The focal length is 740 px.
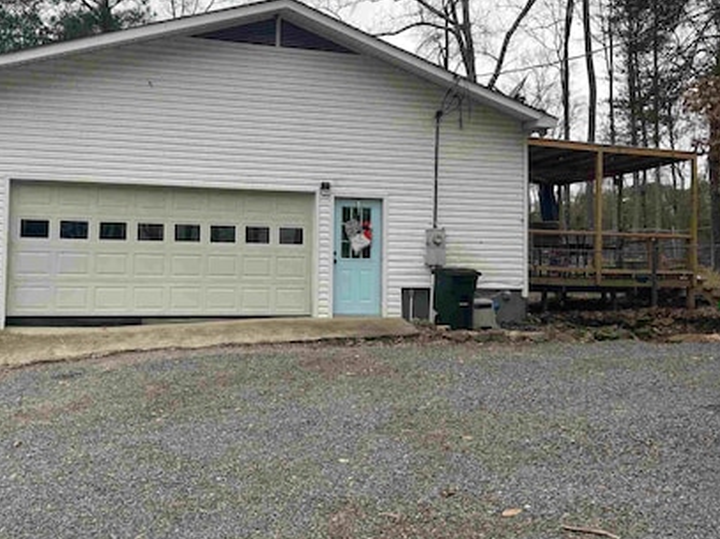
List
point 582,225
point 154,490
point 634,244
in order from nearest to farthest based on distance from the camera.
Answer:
1. point 154,490
2. point 634,244
3. point 582,225

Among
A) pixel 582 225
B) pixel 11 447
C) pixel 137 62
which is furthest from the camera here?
pixel 582 225

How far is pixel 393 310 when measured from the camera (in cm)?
1166

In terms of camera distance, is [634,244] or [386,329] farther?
[634,244]

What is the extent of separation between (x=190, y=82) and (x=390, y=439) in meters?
7.17

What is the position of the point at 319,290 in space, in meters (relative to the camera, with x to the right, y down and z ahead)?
(-0.63, 0.32, 11.32)

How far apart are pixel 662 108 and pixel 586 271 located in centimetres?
1090

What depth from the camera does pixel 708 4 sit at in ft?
54.6

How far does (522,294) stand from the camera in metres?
12.4

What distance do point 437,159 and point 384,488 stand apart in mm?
8221

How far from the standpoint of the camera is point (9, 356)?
862 cm

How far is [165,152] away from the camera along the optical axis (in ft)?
34.4

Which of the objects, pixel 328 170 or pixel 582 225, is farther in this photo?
pixel 582 225

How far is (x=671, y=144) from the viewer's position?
25.6m

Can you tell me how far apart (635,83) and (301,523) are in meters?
24.8

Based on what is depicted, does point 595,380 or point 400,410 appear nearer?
point 400,410

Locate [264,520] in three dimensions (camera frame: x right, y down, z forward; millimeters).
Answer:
(-482, 1250, 3735)

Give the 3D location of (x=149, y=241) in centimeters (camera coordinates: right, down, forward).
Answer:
(-309, -41, 1062)

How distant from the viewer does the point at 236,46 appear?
10803 millimetres

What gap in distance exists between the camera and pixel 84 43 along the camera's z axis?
32.1 ft

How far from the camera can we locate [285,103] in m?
11.1

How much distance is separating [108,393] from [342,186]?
5.66 meters

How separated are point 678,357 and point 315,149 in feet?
18.7
